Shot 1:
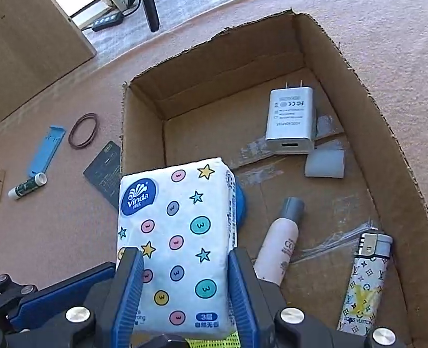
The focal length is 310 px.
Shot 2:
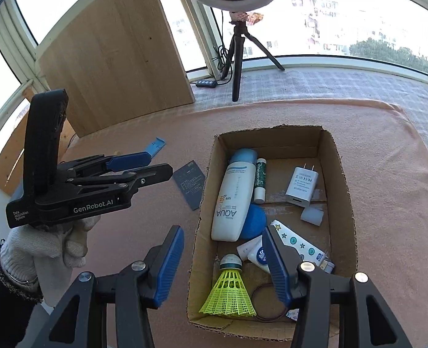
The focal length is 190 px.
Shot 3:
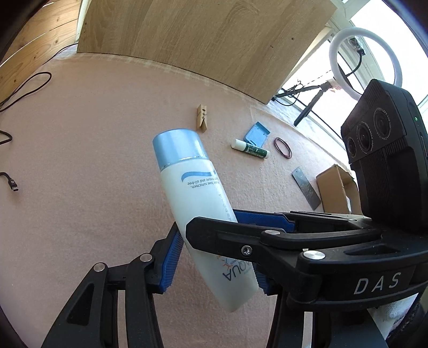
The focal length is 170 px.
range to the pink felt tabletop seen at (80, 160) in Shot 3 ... 0.142 metres
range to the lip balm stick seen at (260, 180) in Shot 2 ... 0.271 metres
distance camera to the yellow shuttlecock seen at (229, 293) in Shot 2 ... 0.172 metres
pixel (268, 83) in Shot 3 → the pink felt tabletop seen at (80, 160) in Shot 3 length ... 0.439 metres
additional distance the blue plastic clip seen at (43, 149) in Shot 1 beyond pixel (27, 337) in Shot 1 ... 0.319 metres
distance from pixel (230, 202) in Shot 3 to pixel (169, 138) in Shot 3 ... 0.126 metres
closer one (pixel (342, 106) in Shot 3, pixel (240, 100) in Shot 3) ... pixel (240, 100) in Shot 3
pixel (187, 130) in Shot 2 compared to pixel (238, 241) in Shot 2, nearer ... pixel (238, 241) in Shot 2
